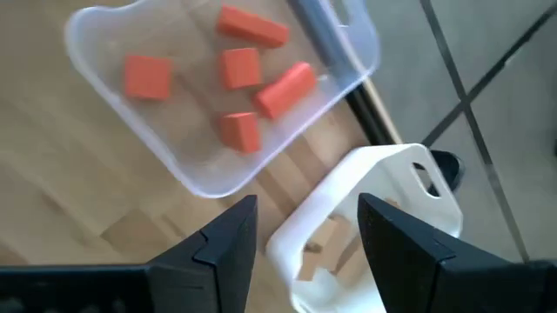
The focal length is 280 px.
the red block at (148,69) side relative to gripper (left/right): left
the red block at (148,69) along-axis offset from the jaw tips: 12.7 centimetres
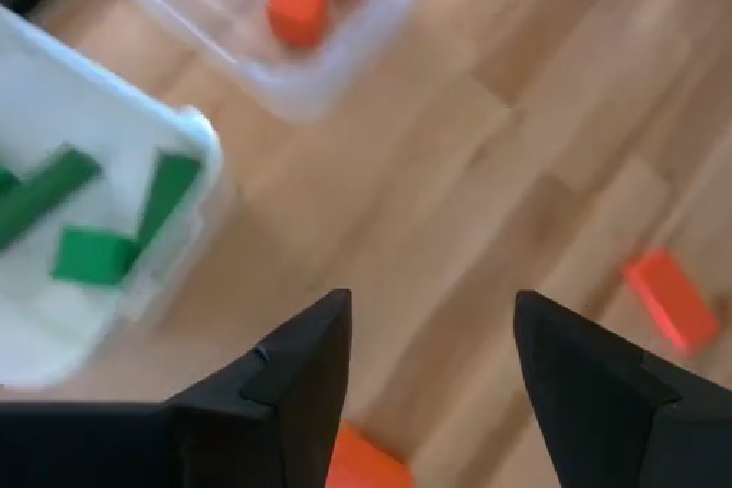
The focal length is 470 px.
the green bar at (26,205) side relative to gripper (left/right): left
the green bar at (26,205) along-axis offset from the jaw tips: 14.9 centimetres
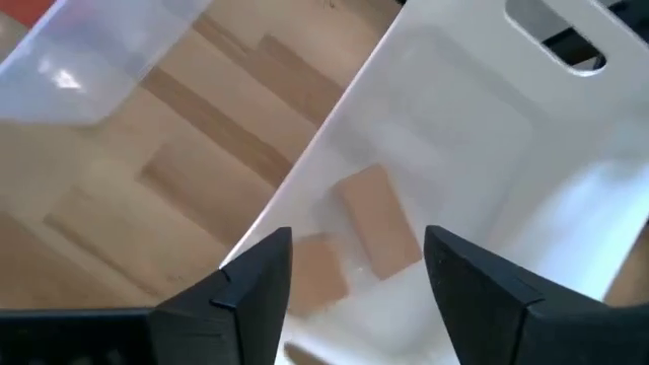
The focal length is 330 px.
the white bin at (505,136) side relative to gripper (left/right): right
the small natural tan wooden cube at (366,191) along-axis offset from the jaw tips: 8.1 centimetres
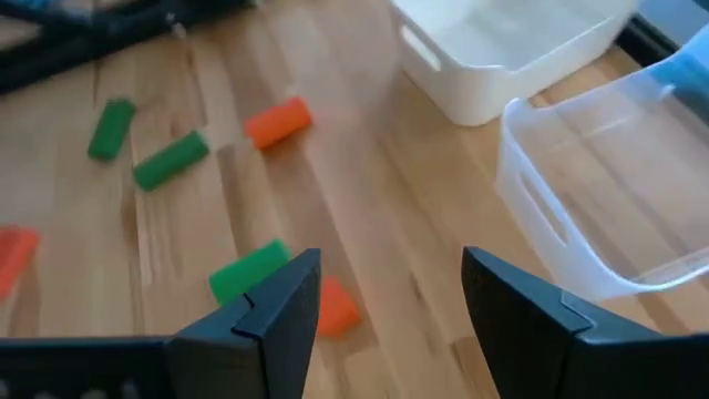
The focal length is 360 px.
the white bin at (489,49) side relative to gripper (left/right): right
the white bin at (489,49) along-axis offset from the jaw tips: 31.3 centimetres
